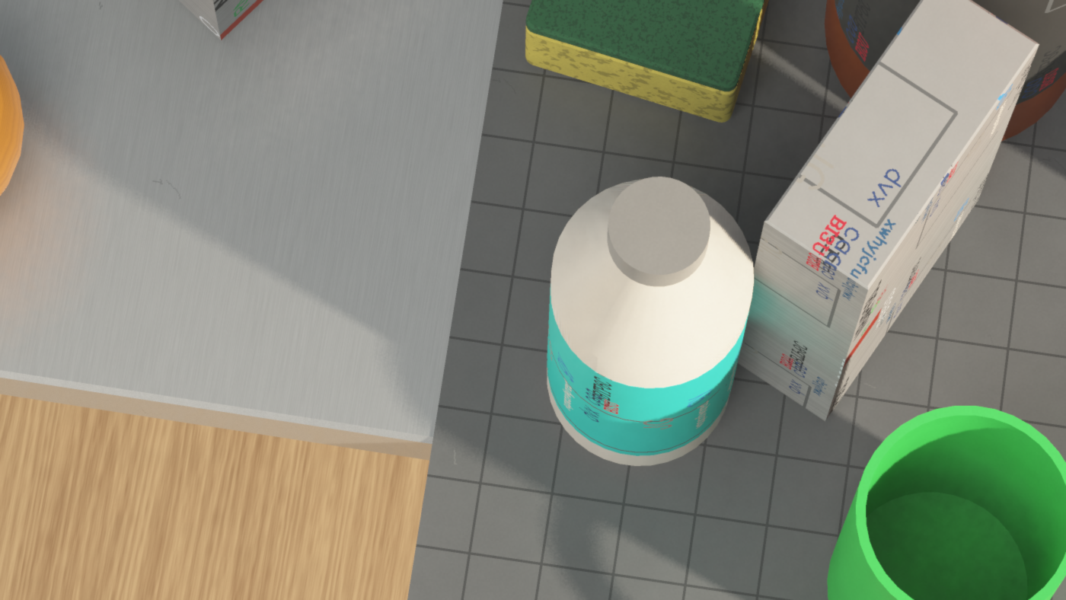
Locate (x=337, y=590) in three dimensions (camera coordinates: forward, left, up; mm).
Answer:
(2118, 101, -150)

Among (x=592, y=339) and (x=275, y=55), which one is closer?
(x=592, y=339)

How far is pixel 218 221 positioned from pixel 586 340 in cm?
19.2

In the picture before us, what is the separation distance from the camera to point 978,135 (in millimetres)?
1228

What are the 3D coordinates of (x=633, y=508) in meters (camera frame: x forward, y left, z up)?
(1.359, -0.033, -0.069)

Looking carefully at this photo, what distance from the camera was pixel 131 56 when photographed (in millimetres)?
1401

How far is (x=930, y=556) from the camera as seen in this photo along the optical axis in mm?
1351

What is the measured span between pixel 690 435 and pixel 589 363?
9.2 centimetres

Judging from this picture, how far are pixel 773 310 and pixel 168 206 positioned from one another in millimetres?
224

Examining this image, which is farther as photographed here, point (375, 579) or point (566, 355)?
point (375, 579)

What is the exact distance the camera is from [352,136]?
1.394m

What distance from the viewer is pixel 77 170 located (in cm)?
139.0

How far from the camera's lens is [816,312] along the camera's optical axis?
49.68 inches

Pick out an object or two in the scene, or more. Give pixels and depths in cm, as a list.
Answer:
- bottle (646,320): 122.5 cm

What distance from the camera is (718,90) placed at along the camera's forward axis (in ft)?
4.473

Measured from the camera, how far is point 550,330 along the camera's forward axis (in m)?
1.294

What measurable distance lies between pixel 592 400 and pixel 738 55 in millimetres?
138

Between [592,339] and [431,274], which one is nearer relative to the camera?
[592,339]
